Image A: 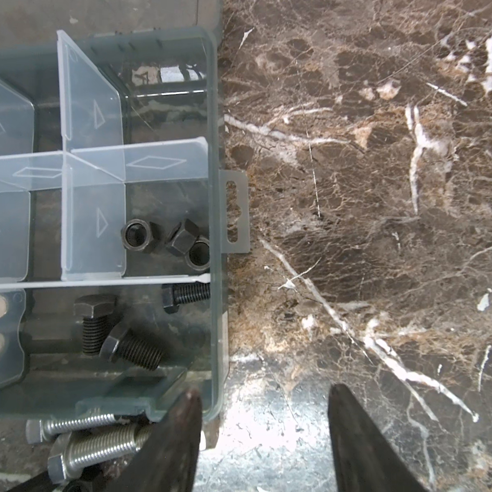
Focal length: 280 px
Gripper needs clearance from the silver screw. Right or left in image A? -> Right.
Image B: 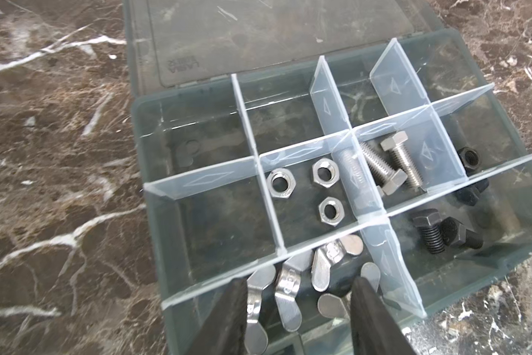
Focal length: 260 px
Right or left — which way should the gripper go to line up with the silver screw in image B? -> Right.
